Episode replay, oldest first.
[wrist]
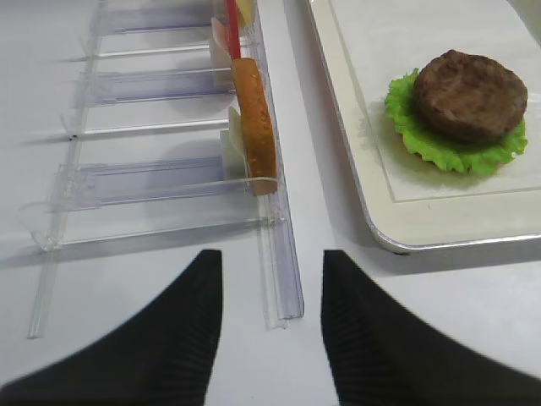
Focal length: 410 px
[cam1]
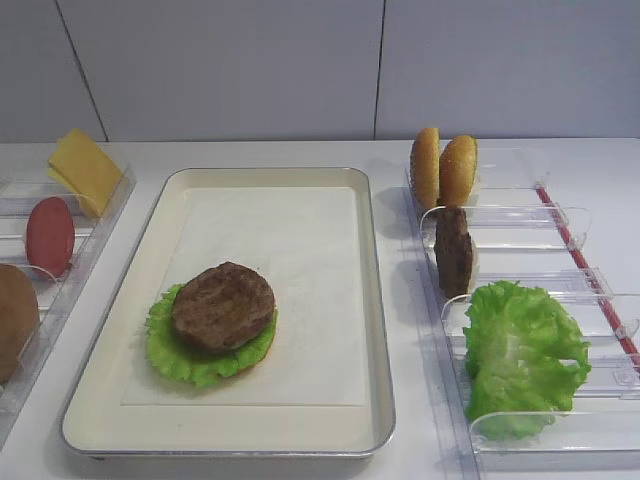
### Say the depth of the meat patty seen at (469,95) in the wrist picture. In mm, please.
Approximately 338 mm

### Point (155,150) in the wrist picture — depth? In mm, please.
Approximately 362 mm

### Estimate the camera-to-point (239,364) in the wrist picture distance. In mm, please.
Approximately 265 mm

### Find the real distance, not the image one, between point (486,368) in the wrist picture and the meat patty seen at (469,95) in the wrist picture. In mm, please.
Approximately 319 mm

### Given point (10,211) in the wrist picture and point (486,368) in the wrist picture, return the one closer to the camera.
Point (486,368) in the wrist picture

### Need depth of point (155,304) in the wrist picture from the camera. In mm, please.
Approximately 85 mm

